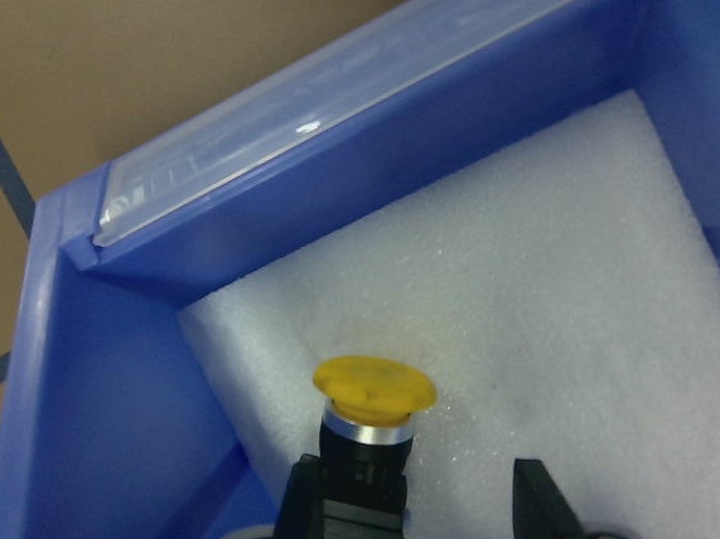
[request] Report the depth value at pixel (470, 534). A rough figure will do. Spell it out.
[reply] Eight inches
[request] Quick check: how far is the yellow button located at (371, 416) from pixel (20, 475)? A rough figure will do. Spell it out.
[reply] Four inches
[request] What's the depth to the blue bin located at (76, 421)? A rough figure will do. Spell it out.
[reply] Six inches
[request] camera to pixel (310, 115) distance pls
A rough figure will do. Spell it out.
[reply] Six inches
